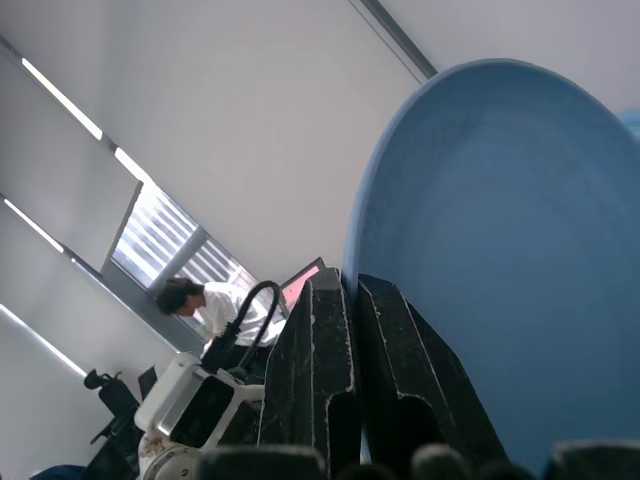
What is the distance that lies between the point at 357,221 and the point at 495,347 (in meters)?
0.083

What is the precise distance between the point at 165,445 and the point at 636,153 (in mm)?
292

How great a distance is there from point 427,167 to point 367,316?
76mm

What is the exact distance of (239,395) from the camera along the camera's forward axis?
23.2 cm

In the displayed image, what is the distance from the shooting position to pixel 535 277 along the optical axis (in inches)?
6.18

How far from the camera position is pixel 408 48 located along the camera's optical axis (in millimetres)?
792

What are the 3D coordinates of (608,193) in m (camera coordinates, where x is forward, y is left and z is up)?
(0.169, -0.128, 0.021)

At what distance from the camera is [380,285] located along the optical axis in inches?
3.28

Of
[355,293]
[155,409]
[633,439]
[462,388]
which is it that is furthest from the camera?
[155,409]

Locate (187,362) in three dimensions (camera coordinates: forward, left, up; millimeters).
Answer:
(217, 69, -67)

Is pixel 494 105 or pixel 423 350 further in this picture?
pixel 494 105

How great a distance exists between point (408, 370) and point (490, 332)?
0.299 ft

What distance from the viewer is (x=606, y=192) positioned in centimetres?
16.9

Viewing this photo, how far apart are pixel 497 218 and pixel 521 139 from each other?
0.036 meters

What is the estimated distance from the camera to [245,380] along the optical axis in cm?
25.4

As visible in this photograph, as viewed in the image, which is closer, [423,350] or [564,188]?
[423,350]

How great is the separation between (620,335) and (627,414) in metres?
0.030

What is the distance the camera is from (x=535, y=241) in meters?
0.160

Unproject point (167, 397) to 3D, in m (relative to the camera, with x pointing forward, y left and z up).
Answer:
(0.207, 0.076, -0.082)

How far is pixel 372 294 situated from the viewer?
80 millimetres

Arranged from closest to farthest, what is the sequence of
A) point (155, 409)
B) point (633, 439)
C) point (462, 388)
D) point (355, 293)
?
point (462, 388) → point (355, 293) → point (633, 439) → point (155, 409)

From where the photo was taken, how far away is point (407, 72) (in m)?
0.829
